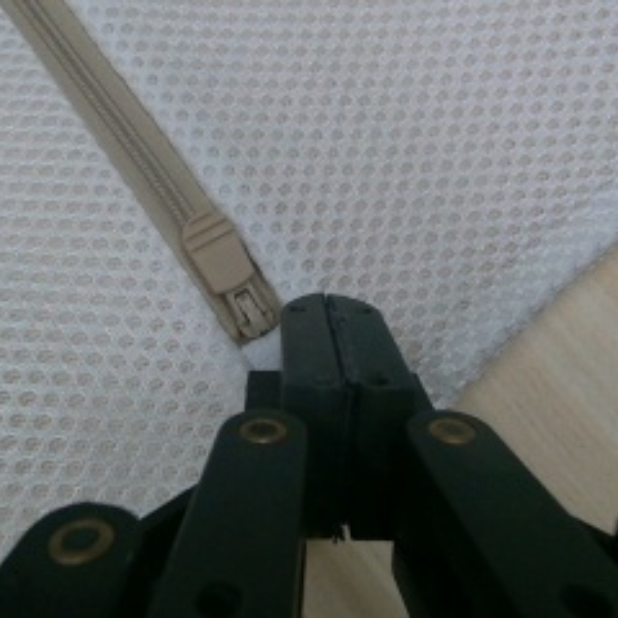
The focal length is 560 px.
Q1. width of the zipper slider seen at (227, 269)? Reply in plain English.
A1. 11 mm

